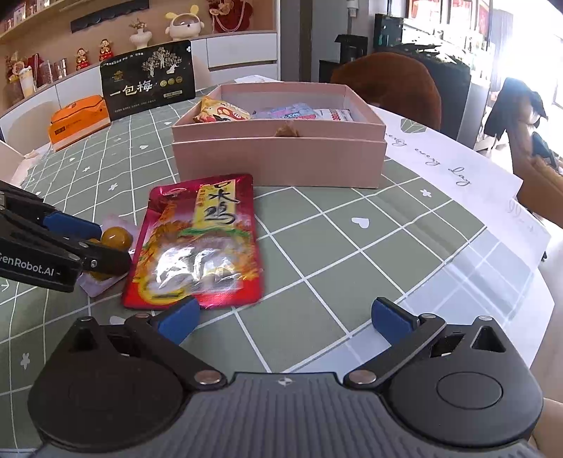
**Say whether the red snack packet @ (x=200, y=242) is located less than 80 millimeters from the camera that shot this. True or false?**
false

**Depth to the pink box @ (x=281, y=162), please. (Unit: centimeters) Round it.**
24 centimeters

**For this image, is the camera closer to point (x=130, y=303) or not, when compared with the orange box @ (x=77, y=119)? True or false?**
true

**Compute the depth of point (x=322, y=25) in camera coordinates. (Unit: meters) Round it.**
2.43 meters

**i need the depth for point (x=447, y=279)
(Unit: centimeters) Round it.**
17 centimeters

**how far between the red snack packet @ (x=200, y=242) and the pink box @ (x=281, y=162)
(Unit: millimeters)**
111 millimeters

